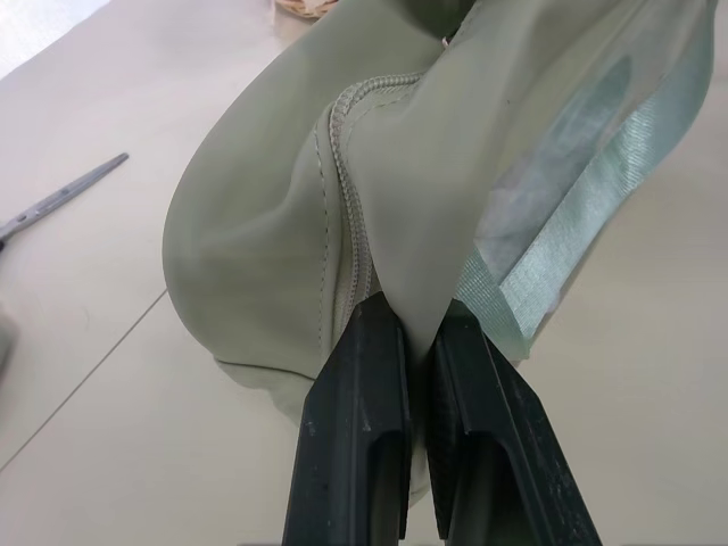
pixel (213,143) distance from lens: 0.115 meters
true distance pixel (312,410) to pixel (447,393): 0.019 meters
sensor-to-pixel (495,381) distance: 0.065 meters
